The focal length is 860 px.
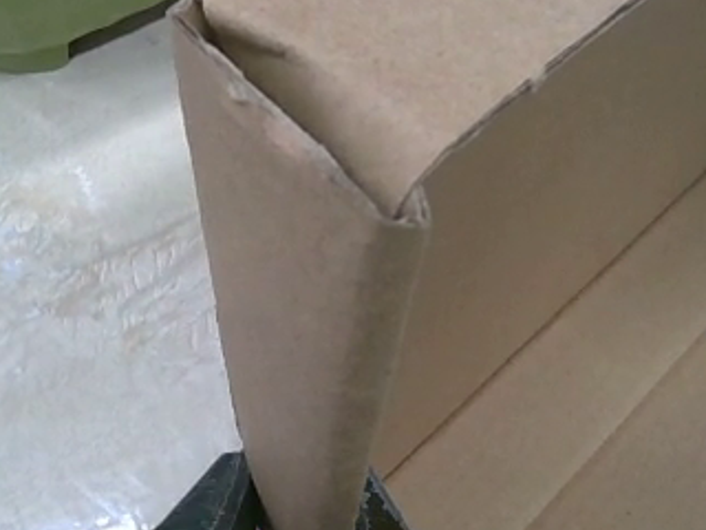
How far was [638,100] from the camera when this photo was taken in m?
0.202

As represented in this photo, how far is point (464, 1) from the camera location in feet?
0.284

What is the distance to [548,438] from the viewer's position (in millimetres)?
218

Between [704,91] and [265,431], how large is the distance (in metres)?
0.168

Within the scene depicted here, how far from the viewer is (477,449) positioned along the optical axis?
21.6 centimetres

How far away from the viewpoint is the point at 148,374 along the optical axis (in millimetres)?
301

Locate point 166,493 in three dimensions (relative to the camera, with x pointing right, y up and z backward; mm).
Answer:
(-64, -78, -288)

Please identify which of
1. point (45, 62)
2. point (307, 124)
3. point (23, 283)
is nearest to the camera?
point (307, 124)

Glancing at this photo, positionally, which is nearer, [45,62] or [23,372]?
[23,372]

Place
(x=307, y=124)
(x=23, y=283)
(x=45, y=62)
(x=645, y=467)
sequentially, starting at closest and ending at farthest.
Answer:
(x=307, y=124), (x=645, y=467), (x=23, y=283), (x=45, y=62)

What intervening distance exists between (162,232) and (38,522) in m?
0.111

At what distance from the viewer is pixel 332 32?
82mm

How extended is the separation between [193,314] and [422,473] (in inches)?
5.01

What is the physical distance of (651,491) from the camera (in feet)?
0.689

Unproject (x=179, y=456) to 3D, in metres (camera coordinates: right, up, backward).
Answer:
(-0.060, -0.066, -0.292)

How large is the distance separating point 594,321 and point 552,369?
20 mm

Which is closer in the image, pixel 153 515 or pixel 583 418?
pixel 583 418

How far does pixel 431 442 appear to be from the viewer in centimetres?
21.8

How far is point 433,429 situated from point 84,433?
13.6 cm

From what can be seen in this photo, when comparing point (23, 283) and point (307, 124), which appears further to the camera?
point (23, 283)

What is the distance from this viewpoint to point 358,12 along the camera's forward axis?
84 mm

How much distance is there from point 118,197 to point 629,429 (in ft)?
0.659

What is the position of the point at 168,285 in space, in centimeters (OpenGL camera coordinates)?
(-6.7, -0.8, -31.2)
